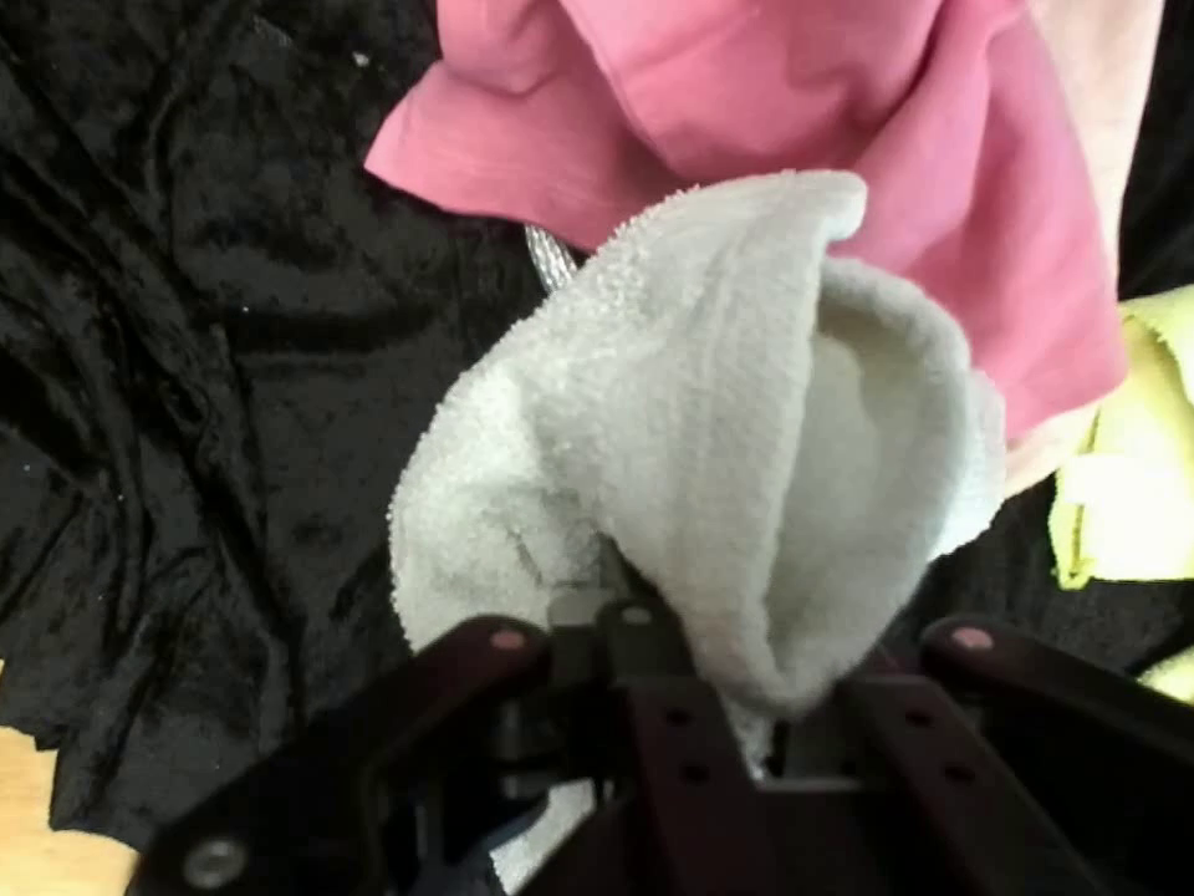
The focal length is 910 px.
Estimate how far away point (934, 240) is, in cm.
22.3
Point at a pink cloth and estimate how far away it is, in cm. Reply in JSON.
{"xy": [592, 103], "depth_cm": 26.7}
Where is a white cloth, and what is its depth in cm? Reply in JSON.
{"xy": [731, 412], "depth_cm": 12.6}
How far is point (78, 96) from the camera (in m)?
0.302
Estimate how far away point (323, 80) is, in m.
0.303
